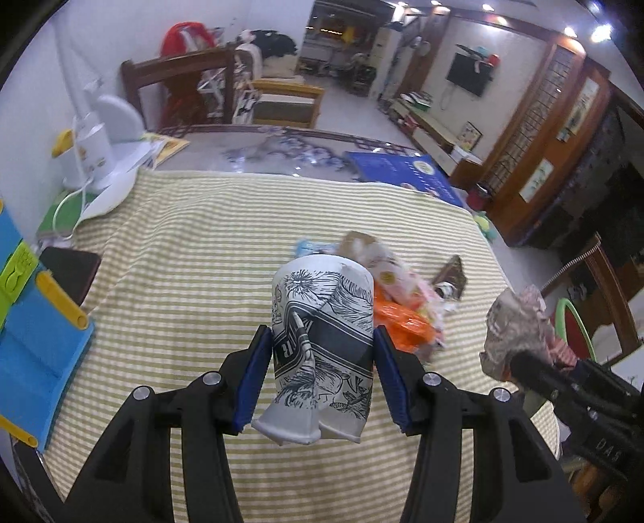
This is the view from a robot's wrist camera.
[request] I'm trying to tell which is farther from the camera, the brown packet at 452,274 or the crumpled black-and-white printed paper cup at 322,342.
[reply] the brown packet
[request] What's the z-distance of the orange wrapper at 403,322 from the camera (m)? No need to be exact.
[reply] Close to 0.21 m.
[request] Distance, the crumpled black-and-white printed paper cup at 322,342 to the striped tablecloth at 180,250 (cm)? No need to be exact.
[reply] Roughly 26 cm.
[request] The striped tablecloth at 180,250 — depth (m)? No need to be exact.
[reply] 0.27 m or so.
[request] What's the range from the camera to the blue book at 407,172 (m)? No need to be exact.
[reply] It's about 0.51 m away.
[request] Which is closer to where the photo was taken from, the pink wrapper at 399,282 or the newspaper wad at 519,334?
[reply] The nearer one is the newspaper wad.
